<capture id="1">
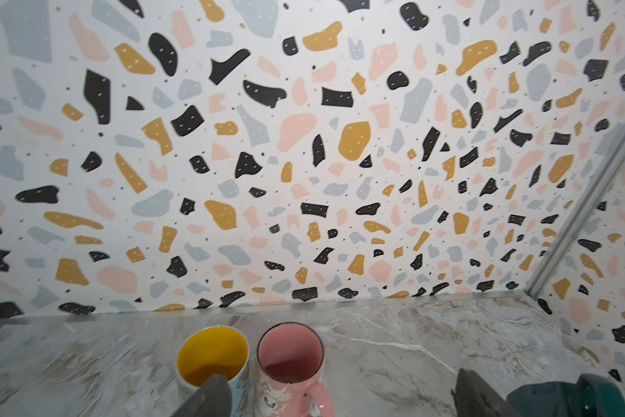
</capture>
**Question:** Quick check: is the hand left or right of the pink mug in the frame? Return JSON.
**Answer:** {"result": "right"}

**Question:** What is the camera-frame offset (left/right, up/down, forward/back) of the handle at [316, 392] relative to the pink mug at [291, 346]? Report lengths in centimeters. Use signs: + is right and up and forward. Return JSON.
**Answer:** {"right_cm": 4.3, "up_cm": -2.6, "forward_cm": -6.5}

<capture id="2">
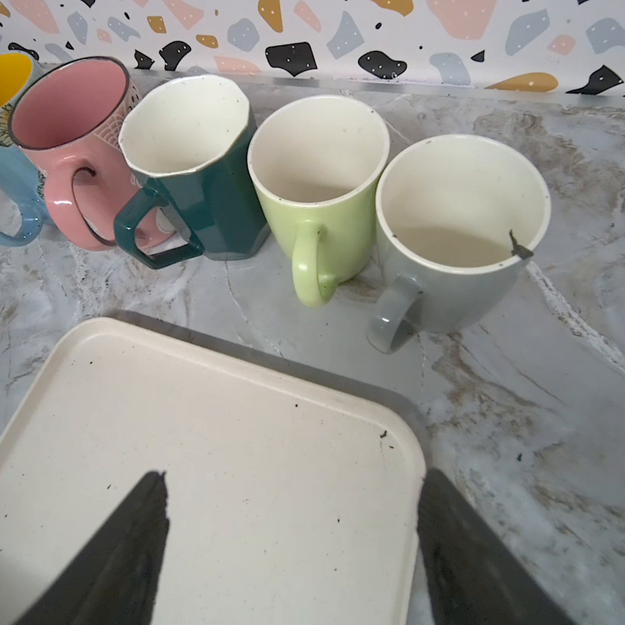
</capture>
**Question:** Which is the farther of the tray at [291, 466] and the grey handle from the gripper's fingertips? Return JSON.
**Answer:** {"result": "tray"}

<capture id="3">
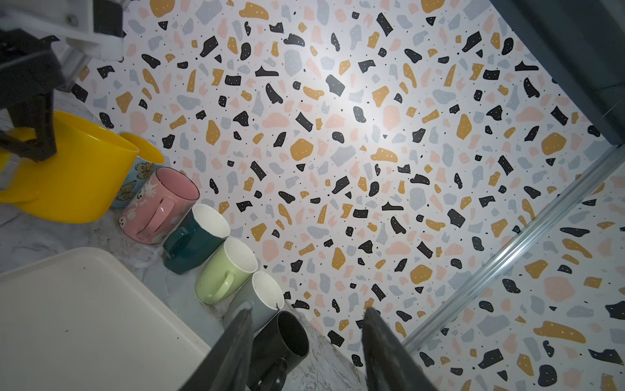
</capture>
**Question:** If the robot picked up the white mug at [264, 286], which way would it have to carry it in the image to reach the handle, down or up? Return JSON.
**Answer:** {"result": "up"}

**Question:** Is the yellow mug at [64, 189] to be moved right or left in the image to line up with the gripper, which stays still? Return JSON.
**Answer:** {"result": "right"}

